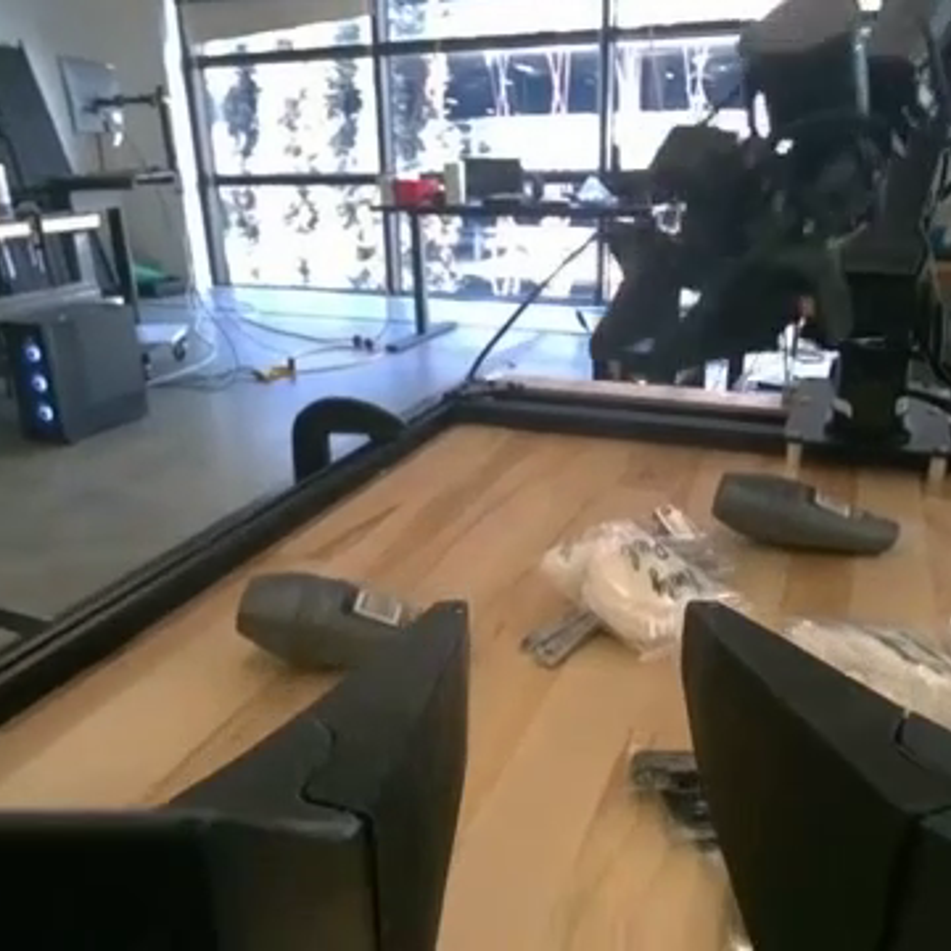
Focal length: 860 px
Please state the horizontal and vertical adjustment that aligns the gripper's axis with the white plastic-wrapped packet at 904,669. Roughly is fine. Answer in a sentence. Adjust 16 centimeters right and 14 centimeters down.
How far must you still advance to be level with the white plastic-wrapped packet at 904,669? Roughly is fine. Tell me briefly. About 22 centimeters.
